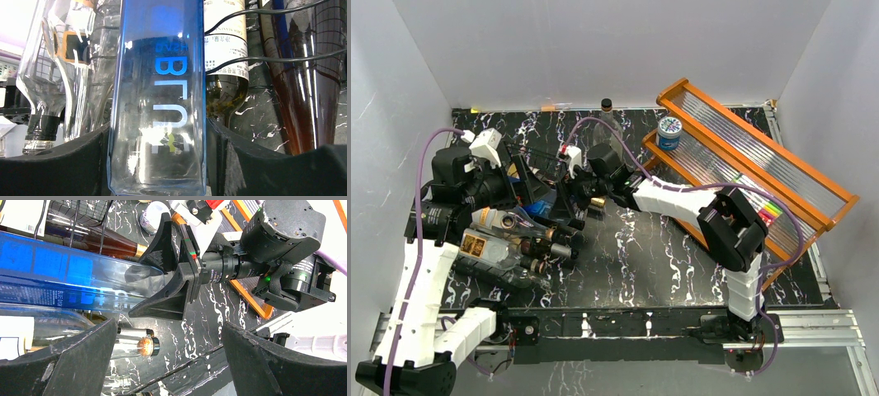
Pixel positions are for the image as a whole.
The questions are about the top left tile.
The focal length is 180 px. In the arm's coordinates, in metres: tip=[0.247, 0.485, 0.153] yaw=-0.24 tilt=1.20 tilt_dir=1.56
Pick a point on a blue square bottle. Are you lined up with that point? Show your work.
Blue square bottle: at (157, 81)
Where the gripper would land if lowered straight down: (164, 120)
Error right in the picture ≈ 0.020 m (as if seen from straight overhead; perspective puts the point's pixel left of the landing spot)
Error up in the picture ≈ 0.017 m
Picture right, in the arm's axes = (cos(yaw), sin(yaw)) = (cos(-0.24), sin(-0.24)) = (0.971, -0.238)
Picture up, in the arm's axes = (-sin(yaw), cos(yaw)) = (0.238, 0.971)
Move = error right * picture right + error up * picture up = 0.020 * (0.971, -0.238) + 0.017 * (0.238, 0.971) = (0.023, 0.012) m
Goal = tip + move = (0.247, 0.485) + (0.023, 0.012) = (0.270, 0.497) m
Length of the move = sqrt(0.023^2 + 0.012^2) = 0.026 m
Lined up (within 0.02 m)? 0.026 >= 0.02, so no
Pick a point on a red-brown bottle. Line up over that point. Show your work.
Red-brown bottle: at (305, 101)
Where the gripper would land if lowered straight down: (164, 120)
Error right in the picture ≈ 0.108 m
Error up in the picture ≈ 0.016 m
Picture right, in the arm's axes = (cos(yaw), sin(yaw)) = (cos(-0.24), sin(-0.24)) = (0.971, -0.238)
Picture up, in the arm's axes = (-sin(yaw), cos(yaw)) = (0.238, 0.971)
Move = error right * picture right + error up * picture up = 0.108 * (0.971, -0.238) + 0.016 * (0.238, 0.971) = (0.109, -0.010) m
Goal = tip + move = (0.247, 0.485) + (0.109, -0.010) = (0.356, 0.475) m
Length of the move = sqrt(0.109^2 + (-0.010)^2) = 0.109 m
Lined up already (within 0.02 m)? 0.109 >= 0.02, so no
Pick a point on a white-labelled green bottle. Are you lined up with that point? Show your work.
White-labelled green bottle: at (225, 44)
Where the gripper would land if lowered straight down: (164, 120)
Error right in the picture ≈ 0.047 m
Error up in the picture ≈ 0.082 m
Picture right, in the arm's axes = (cos(yaw), sin(yaw)) = (cos(-0.24), sin(-0.24)) = (0.971, -0.238)
Picture up, in the arm's axes = (-sin(yaw), cos(yaw)) = (0.238, 0.971)
Move = error right * picture right + error up * picture up = 0.047 * (0.971, -0.238) + 0.082 * (0.238, 0.971) = (0.065, 0.068) m
Goal = tip + move = (0.247, 0.485) + (0.065, 0.068) = (0.312, 0.553) m
Length of the move = sqrt(0.065^2 + 0.068^2) = 0.094 m
Lined up (within 0.02 m)? 0.094 >= 0.02, so no
